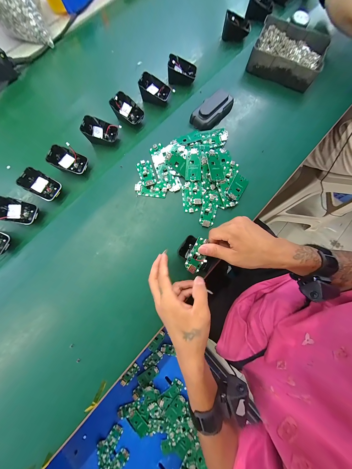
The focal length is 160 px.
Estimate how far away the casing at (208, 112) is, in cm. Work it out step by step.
Opposite edges: (229, 93), (194, 128)
Real size: about 10.9 cm
Apparent size = sqrt((229 - 194)^2 + (128 - 93)^2) = 49 px
Depth = focal length * real size / apparent size = 160 * 10.9 / 49 = 35.6 cm
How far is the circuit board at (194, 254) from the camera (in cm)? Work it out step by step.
Opposite edges: (207, 239), (189, 272)
Real size: about 6.5 cm
Apparent size = sqrt((207 - 189)^2 + (272 - 239)^2) = 38 px
Depth = focal length * real size / apparent size = 160 * 6.5 / 38 = 27.4 cm
